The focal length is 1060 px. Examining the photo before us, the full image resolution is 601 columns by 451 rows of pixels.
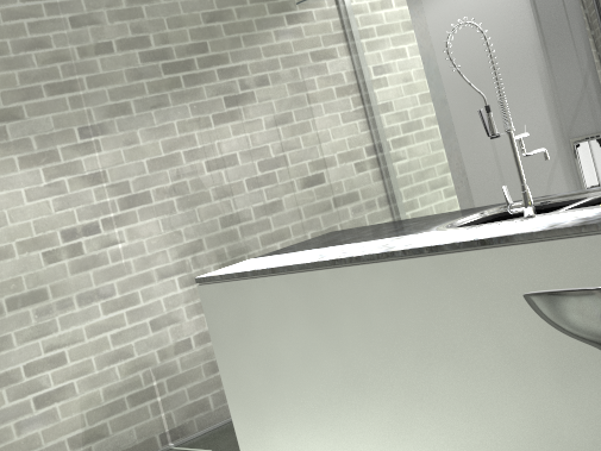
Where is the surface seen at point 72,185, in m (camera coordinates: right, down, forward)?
(-1.23, -0.22, 5.62)

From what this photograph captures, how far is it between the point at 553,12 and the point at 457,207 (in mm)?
1848

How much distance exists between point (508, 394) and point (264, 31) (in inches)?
145

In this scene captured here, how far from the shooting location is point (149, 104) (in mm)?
6030

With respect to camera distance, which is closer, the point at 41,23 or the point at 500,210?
the point at 500,210

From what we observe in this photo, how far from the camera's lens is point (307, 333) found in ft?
14.0

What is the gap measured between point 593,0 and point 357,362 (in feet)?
7.24

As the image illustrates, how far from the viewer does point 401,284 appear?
3854 millimetres

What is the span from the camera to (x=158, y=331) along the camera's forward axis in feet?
19.3

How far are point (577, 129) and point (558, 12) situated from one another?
1.89ft

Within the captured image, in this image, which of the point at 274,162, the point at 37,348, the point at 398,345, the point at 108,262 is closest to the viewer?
the point at 398,345

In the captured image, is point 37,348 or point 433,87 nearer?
point 37,348

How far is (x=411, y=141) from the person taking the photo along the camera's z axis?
7.00 meters

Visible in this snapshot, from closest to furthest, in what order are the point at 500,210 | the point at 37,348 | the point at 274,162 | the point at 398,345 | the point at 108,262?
the point at 398,345 < the point at 500,210 < the point at 37,348 < the point at 108,262 < the point at 274,162

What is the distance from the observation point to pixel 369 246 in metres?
4.17

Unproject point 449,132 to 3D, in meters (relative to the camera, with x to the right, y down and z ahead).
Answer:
(0.82, -0.51, 5.95)

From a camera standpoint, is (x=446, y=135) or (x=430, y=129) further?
(x=430, y=129)

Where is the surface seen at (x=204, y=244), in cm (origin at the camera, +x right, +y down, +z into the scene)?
(-57, 11, 617)

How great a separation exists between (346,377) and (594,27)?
217cm

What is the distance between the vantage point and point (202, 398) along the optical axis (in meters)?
6.03

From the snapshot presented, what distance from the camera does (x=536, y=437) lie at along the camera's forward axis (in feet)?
11.8

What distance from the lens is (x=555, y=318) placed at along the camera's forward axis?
2670 mm

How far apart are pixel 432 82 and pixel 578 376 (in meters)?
2.83
